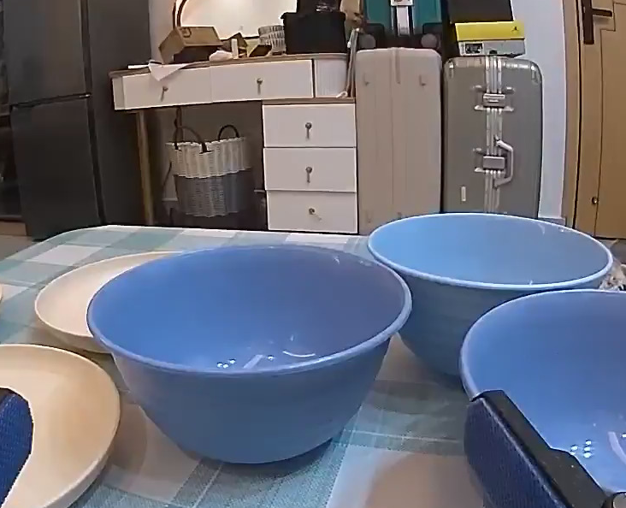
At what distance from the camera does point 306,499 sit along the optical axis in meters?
0.273

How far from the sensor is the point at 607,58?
87.39 inches

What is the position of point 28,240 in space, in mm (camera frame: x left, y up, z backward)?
(1592, 71, -2646)

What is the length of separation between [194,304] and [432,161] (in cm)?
180.6

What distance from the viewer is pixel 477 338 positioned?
269mm

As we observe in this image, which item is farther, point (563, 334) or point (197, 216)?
point (197, 216)

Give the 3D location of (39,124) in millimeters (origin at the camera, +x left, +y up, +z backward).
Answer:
(1426, 689, -2437)

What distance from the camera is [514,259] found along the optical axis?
45.4 cm

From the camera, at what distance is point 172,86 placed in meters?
2.229

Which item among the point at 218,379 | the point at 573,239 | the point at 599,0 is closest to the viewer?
the point at 218,379

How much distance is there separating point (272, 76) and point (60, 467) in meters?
2.040

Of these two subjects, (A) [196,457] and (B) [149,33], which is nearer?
(A) [196,457]

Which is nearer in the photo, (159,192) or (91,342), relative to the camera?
(91,342)

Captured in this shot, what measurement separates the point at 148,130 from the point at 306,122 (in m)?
0.943

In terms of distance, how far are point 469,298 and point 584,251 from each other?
5.59 inches

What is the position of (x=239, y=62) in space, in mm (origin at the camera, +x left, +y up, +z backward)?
(298, 818, -2116)

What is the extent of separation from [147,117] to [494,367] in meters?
2.572

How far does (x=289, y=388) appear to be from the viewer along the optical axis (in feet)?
0.780

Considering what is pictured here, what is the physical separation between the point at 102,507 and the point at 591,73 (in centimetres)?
275.0

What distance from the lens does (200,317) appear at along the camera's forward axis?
38.2cm

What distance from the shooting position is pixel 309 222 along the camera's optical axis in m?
2.286

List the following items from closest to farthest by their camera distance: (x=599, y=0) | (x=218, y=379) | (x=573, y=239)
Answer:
(x=218, y=379), (x=573, y=239), (x=599, y=0)

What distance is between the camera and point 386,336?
0.257m
